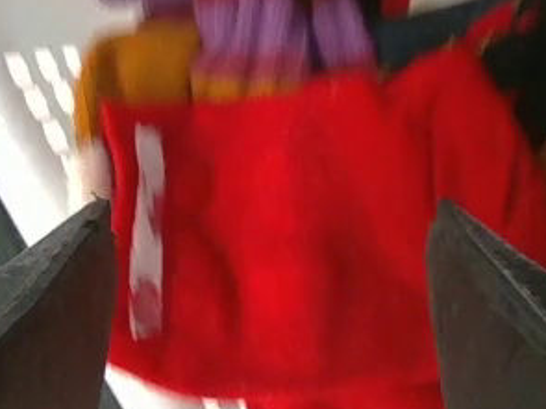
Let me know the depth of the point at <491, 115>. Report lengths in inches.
Around 7.6 in.
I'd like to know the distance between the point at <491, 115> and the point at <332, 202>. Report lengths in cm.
Around 4.6 cm.
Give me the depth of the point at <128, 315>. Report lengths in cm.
Around 19.8 cm.
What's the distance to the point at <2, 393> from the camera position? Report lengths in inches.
Around 3.4 in.
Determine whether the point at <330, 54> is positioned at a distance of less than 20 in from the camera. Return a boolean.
True
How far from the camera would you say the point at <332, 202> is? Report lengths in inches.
Around 8.2 in.
